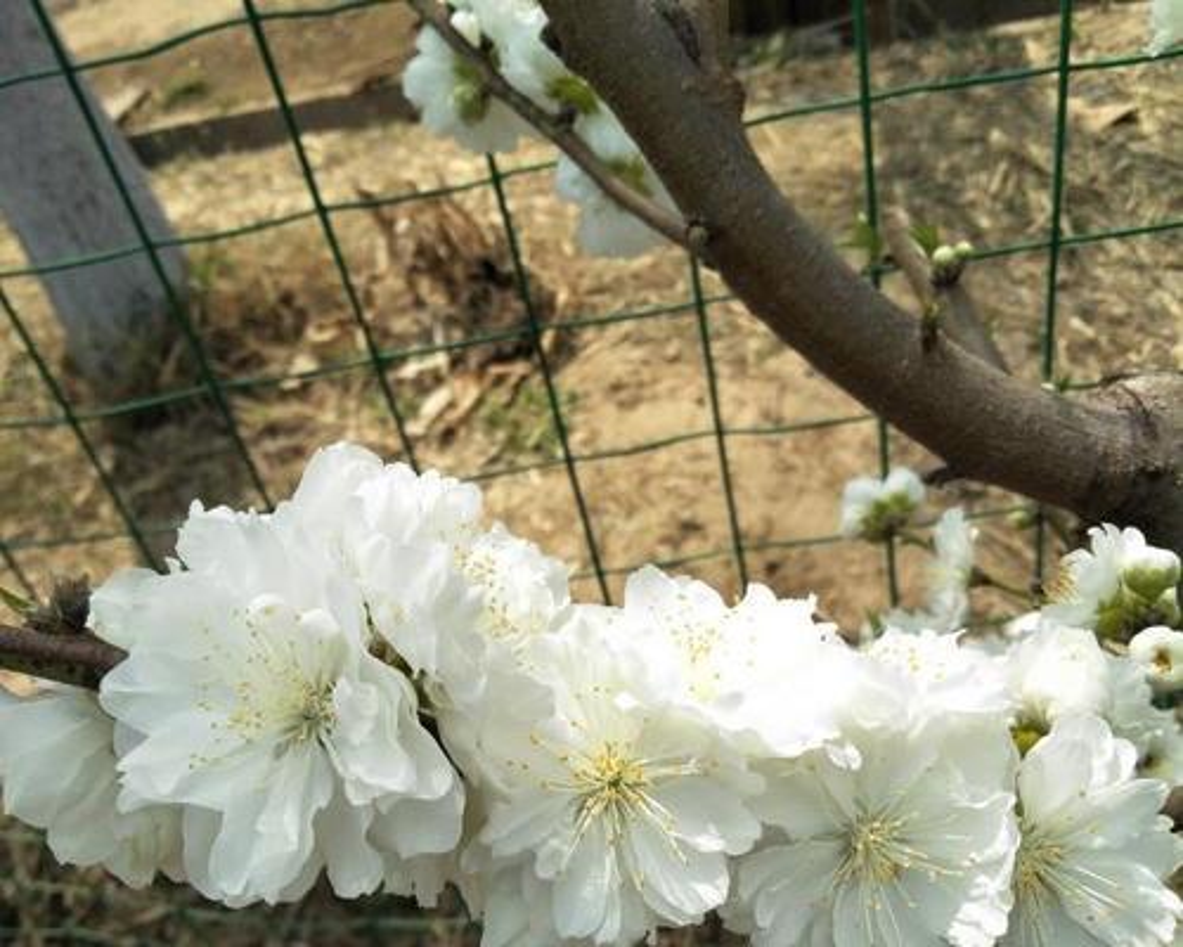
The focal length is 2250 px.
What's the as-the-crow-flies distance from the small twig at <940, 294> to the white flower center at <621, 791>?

14.6 cm

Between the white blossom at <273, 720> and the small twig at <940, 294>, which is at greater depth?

the small twig

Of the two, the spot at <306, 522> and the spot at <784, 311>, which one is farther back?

the spot at <784, 311>

